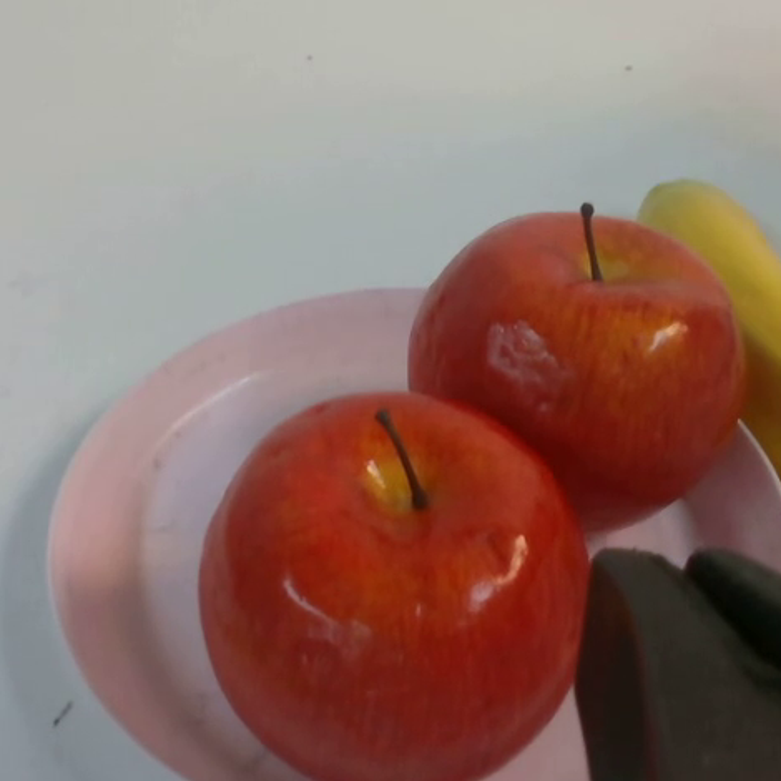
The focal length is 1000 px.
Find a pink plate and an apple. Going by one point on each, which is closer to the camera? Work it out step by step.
Pink plate: pixel (148, 474), depth ≈ 30.5 cm
Apple: pixel (589, 333), depth ≈ 22.2 cm
Depths: 22.2 < 30.5
Answer: apple
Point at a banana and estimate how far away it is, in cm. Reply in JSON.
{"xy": [692, 211], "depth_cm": 32.3}
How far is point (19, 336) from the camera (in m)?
0.374
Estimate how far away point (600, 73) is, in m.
0.480
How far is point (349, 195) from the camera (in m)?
0.423
